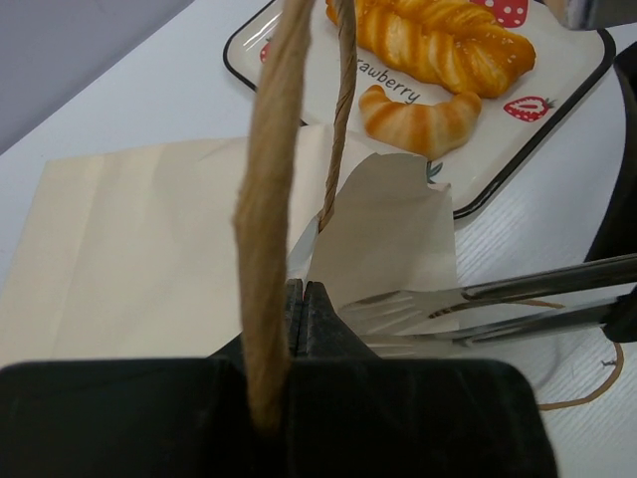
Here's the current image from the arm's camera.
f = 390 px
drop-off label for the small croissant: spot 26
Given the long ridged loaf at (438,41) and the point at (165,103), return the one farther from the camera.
point at (165,103)
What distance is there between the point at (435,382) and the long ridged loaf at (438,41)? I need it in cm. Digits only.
41.5
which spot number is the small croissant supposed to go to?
spot 26
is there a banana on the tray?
no, there isn't
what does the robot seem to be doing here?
handling a paper bag by some breads, maybe to bag them
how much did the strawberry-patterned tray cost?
can't tell from the photo
